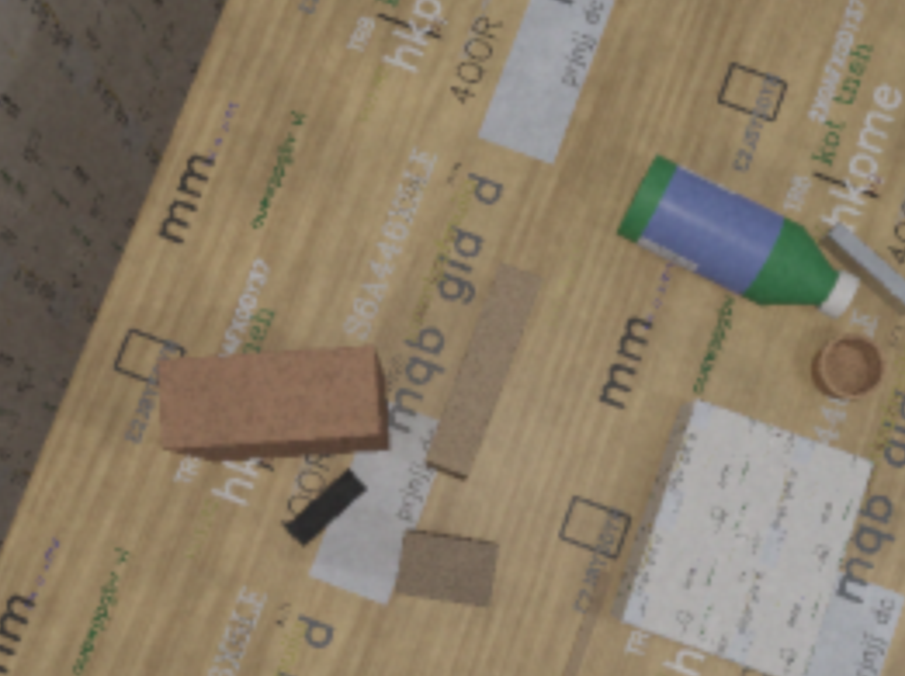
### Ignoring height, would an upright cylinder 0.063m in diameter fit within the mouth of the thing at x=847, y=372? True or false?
False.

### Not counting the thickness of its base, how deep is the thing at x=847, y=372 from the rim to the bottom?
About 0.021m.

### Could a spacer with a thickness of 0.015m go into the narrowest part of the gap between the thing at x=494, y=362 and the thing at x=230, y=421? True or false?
True.

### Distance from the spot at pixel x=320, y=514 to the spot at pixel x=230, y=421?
About 0.151m.

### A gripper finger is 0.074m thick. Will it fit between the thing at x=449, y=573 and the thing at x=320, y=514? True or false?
False.

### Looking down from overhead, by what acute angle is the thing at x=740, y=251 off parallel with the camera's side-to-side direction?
About 27 deg.

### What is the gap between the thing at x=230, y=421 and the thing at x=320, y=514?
About 0.010m.

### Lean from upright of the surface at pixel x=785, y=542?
About 90 deg.

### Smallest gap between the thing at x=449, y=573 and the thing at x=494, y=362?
About 0.036m.

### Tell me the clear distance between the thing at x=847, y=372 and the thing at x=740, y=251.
About 0.011m.

